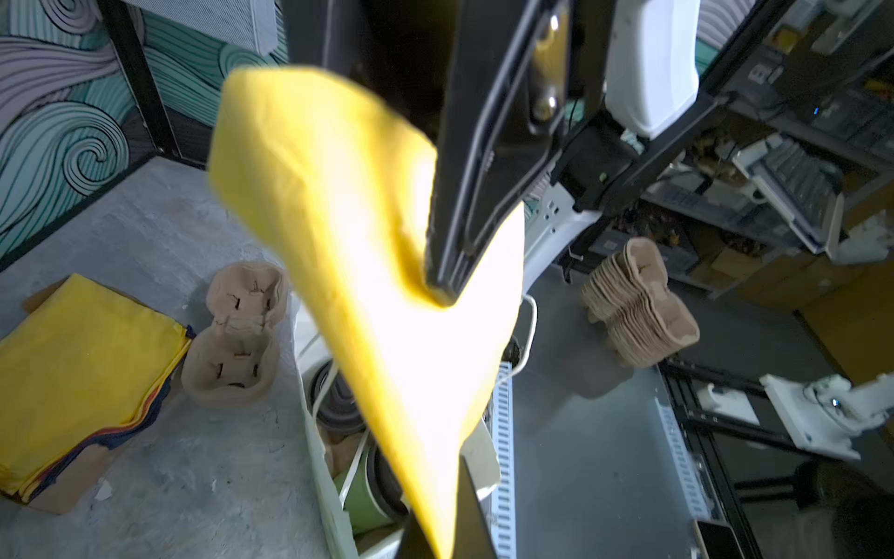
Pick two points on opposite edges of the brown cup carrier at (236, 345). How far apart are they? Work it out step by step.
Real span ≈ 22.4 cm
Edge pixels: (219, 407), (259, 262)
Span in the image = √((259 − 219)² + (407 − 262)²) = 150 px
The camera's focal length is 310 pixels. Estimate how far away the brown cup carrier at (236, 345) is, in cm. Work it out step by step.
Distance = focal length × real span / span in the image = 310 × 22.4 / 150 = 46.3 cm
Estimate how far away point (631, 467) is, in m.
0.563
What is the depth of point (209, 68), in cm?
63.4
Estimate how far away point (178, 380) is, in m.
0.442
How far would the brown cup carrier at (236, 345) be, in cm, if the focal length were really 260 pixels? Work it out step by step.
Distance = focal length × real span / span in the image = 260 × 22.4 / 150 = 38.8 cm
